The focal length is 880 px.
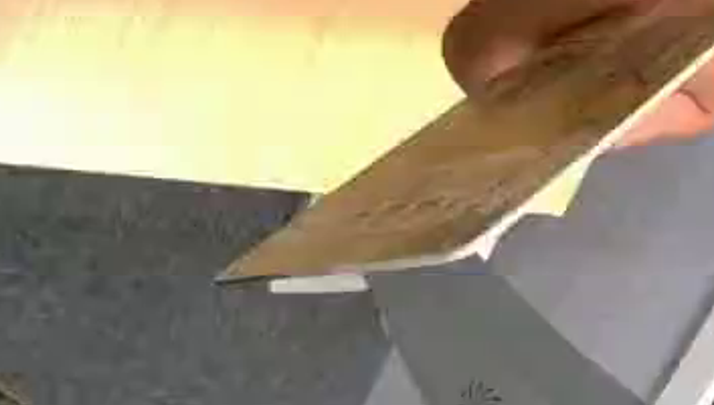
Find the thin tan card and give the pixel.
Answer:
[537, 120]

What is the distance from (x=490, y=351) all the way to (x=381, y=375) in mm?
652

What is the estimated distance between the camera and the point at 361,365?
74.68 inches

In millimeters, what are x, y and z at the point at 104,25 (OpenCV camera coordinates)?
(-100, -72, 379)

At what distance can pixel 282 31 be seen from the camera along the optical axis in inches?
16.86

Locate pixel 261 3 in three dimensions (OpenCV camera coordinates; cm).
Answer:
(-4.1, -9.1, 41.4)

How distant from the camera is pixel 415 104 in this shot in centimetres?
50.4

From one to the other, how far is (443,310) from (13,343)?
2.097 ft

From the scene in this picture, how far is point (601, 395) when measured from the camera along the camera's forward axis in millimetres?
1318

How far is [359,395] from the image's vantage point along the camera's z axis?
1.963 metres

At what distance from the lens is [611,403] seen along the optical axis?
4.259 ft

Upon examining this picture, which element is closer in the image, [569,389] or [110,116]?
[110,116]

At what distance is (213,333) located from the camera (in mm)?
1595

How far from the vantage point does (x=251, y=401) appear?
1755 mm

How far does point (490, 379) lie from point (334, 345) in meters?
0.536

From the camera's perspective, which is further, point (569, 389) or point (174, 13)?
point (569, 389)

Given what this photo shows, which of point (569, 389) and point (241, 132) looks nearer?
point (241, 132)

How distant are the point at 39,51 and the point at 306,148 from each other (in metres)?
0.148
